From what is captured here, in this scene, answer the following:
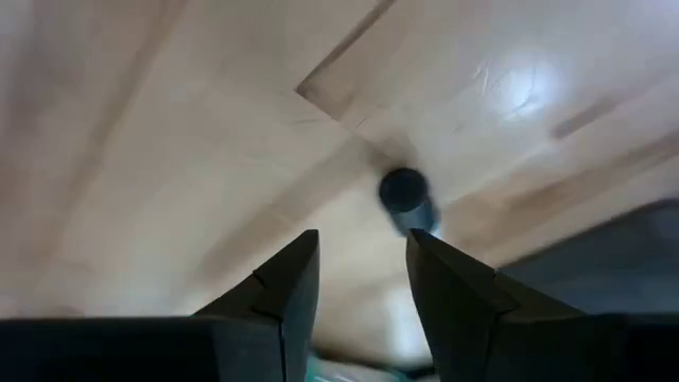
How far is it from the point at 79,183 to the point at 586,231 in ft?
0.759

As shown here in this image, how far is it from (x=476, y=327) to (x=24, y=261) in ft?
0.576

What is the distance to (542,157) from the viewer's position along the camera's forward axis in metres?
0.134

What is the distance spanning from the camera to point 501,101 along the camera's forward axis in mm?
109

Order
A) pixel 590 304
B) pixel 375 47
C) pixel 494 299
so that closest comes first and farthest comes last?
1. pixel 494 299
2. pixel 375 47
3. pixel 590 304

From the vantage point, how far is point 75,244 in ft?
0.455

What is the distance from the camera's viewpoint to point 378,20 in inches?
3.32

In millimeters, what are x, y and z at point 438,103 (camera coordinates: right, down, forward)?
(31, -27, 107)

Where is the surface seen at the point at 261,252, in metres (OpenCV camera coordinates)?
(-0.036, 0.029, 0.162)

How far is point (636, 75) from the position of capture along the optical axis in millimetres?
108

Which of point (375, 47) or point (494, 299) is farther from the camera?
point (375, 47)

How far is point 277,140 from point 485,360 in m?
0.081

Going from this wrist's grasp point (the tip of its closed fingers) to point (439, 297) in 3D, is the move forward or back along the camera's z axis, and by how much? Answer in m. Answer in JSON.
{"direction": "back", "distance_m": 0.028}

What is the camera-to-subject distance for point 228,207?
0.133 meters

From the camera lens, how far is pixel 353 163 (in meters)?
0.123

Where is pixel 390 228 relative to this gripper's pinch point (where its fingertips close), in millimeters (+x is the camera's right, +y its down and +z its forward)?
(14, 0, 51)

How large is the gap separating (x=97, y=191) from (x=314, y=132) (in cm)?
7.7

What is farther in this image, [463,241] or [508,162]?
[463,241]

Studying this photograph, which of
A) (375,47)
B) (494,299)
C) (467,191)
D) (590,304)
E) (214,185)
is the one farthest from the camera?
(590,304)

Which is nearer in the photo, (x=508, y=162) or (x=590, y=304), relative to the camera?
(x=508, y=162)

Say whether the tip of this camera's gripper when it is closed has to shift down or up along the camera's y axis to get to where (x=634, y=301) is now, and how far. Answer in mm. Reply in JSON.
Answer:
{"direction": "down", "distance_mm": 33}

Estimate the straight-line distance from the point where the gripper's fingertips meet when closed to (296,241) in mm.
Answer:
26

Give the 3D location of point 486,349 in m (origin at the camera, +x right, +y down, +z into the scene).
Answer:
(0.027, 0.029, 0.062)

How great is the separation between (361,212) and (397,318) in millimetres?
152

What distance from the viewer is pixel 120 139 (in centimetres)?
10.2

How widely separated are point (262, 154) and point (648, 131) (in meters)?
0.144

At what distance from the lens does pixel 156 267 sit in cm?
16.1
